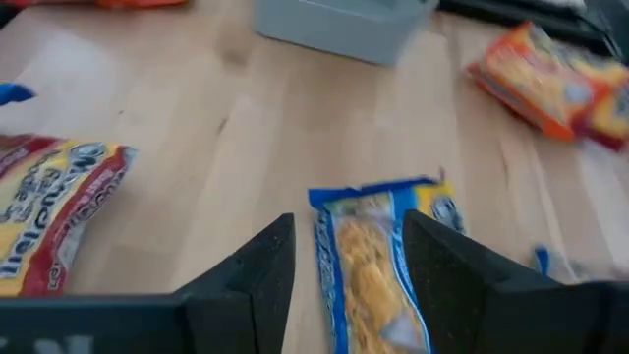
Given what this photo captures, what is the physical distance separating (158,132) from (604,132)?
1.461 ft

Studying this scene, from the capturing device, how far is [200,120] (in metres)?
0.293

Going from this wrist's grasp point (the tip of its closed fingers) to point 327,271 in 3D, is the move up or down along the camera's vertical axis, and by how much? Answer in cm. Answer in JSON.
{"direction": "down", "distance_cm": 5.1}

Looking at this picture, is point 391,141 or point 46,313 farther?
point 391,141

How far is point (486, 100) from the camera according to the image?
37.6cm

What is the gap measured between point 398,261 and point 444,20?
378 mm

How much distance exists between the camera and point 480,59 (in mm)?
374

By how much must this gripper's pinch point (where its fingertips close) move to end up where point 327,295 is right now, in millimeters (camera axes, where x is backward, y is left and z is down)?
(-118, 1, 66)

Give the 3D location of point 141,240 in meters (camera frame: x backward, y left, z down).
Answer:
(-0.232, 0.126, 0.047)

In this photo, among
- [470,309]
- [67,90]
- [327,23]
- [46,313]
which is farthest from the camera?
[327,23]

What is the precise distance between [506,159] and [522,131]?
0.054 metres

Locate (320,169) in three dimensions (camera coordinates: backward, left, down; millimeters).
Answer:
(-289, -6, -6)

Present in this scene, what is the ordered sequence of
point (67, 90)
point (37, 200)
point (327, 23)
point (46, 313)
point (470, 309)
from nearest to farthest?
point (46, 313) < point (470, 309) < point (37, 200) < point (67, 90) < point (327, 23)

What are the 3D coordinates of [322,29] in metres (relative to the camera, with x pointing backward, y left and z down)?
(-0.341, -0.009, -0.157)

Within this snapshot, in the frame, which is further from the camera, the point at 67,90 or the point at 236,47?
the point at 236,47

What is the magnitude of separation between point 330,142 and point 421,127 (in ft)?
0.340

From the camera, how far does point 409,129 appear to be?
1.092 feet

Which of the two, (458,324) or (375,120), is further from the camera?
(375,120)

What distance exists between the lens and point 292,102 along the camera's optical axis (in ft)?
1.058

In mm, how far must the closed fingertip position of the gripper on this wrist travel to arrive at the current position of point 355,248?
128

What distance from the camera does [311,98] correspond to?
0.329 m

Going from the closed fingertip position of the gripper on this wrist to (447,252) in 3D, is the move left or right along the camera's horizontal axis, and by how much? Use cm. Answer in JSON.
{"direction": "right", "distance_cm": 2.0}

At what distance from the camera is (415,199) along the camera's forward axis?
0.250m

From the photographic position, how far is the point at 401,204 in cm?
24.7

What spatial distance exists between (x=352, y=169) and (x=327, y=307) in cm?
12.2

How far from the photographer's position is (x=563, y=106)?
325 millimetres

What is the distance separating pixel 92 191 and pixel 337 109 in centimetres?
22.2
